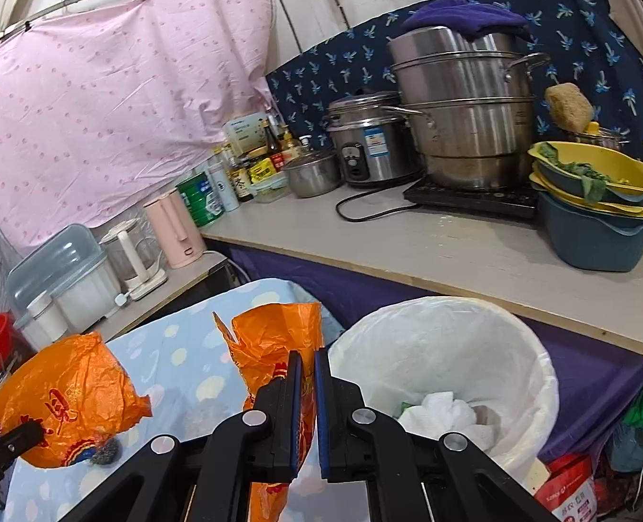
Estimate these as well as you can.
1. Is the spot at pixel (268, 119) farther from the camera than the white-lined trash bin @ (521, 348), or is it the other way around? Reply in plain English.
Probably the spot at pixel (268, 119).
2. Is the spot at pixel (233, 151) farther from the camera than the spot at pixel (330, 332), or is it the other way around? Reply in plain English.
Probably the spot at pixel (233, 151).
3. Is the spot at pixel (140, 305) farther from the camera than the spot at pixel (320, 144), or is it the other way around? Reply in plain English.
Probably the spot at pixel (320, 144).
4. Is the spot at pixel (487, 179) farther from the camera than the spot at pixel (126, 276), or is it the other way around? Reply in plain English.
Probably the spot at pixel (126, 276).
